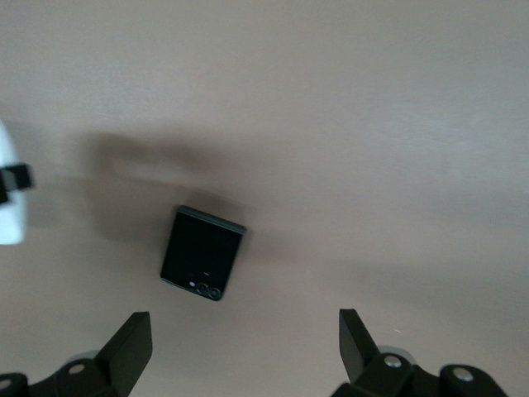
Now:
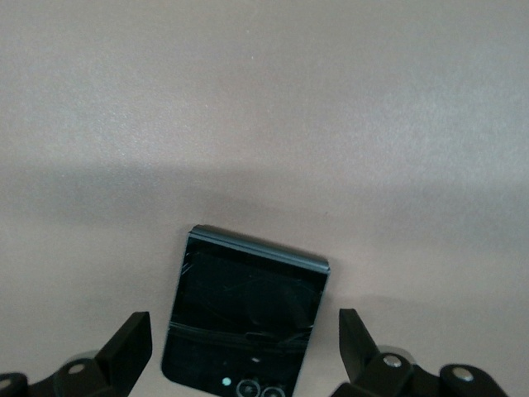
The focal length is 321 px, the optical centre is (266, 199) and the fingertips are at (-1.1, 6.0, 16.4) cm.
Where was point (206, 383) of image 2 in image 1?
[181, 283]
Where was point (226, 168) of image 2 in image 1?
[204, 180]
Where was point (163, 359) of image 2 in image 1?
[161, 271]
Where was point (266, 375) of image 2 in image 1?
[211, 282]
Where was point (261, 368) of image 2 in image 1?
[209, 278]
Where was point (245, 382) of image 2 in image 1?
[201, 284]
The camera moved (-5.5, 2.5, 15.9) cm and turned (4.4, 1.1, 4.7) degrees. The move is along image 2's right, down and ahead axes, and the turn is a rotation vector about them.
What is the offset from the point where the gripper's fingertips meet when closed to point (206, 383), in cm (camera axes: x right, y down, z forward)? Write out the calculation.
In image 1: (181, 283)
Lens distortion: small
With the camera's turn undone = (181, 283) rotated by (-4.4, -1.1, -4.7) degrees = (181, 318)
Disparity in y = 318 - 383 = -65 px
Pixels from centre = 318 - 199 = 119 px
Depth = (focal length * move down - pixels from centre * move ahead) / disparity = (321 * 2.5 - 119 * 15.9) / (-65) = (802.5 - 1892.1) / (-65) = -1089.6 / (-65) = 16.8 cm
Right of the camera = (x - centre x) * depth / focal length = (206 - 266) * 16.8 / 321 = -3.1 cm
Down from the camera = (y - centre y) * depth / focal length = (383 - 199) * 16.8 / 321 = 9.6 cm
From the fingertips = (right, down, depth) - fingertips = (-3.1, 9.6, 16.8) - (-1.1, 6.0, 16.4) = (-2.0, 3.6, 0.4) cm
Between the fingers? no
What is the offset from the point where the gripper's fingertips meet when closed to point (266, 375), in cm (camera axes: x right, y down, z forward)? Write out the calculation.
In image 1: (211, 282)
Lens distortion: small
With the camera's turn undone = (211, 282) rotated by (-4.4, -1.1, -4.7) degrees = (211, 314)
Disparity in y = 314 - 375 = -61 px
Pixels from centre = 314 - 199 = 115 px
Depth = (focal length * move down - pixels from centre * move ahead) / disparity = (321 * 2.5 - 115 * 15.9) / (-61) = (802.5 - 1828.5) / (-61) = -1026 / (-61) = 16.8 cm
Right of the camera = (x - centre x) * depth / focal length = (266 - 266) * 16.8 / 321 = 0.0 cm
Down from the camera = (y - centre y) * depth / focal length = (375 - 199) * 16.8 / 321 = 9.2 cm
From the fingertips = (right, down, depth) - fingertips = (0.0, 9.2, 16.8) - (-1.1, 6.0, 16.4) = (1.1, 3.2, 0.4) cm
Between the fingers? no
